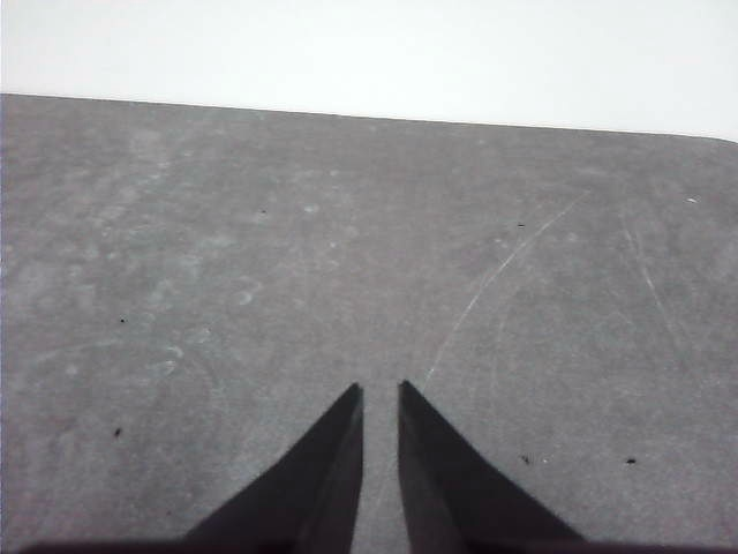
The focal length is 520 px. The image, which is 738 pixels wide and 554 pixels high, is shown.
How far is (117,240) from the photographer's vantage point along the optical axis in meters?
0.394

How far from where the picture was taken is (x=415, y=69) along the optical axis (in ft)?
2.187

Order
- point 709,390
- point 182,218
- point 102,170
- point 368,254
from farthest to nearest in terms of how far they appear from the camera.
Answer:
point 102,170, point 182,218, point 368,254, point 709,390

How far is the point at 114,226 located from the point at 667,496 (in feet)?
1.332

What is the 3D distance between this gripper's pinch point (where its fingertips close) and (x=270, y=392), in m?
0.169

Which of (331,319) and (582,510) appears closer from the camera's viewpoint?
(582,510)

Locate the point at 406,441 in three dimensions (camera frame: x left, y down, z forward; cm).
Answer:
(-0.6, 3.3, 10.4)

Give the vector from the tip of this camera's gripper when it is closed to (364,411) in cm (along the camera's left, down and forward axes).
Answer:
(0.8, 4.2, 14.9)

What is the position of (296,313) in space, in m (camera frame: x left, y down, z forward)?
(0.053, 0.025, 0.337)

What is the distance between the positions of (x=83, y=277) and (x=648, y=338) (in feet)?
1.236

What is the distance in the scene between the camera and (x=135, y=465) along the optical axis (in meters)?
0.236

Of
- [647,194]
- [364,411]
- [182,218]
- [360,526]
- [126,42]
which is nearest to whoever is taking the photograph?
[360,526]

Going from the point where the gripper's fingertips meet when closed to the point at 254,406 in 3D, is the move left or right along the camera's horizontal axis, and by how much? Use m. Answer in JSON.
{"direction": "left", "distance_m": 0.065}

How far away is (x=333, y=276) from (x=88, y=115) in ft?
1.444

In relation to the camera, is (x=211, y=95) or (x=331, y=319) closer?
(x=331, y=319)

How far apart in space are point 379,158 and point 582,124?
31.3 cm

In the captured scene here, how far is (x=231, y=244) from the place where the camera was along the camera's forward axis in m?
0.404

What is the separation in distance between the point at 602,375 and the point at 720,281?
175mm

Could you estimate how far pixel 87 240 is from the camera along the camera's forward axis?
391 mm

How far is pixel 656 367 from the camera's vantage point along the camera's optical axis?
1.038ft

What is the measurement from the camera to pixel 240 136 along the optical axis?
60.1 cm

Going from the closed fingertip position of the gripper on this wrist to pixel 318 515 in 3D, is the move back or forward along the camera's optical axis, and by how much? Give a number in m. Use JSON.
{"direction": "back", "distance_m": 0.048}

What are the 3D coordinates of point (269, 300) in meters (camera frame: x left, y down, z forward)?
(0.073, 0.017, 0.347)

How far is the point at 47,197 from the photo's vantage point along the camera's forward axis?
444 millimetres

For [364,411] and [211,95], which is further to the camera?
[211,95]

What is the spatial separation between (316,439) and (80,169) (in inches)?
19.80

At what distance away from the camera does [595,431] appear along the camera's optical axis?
0.272 metres
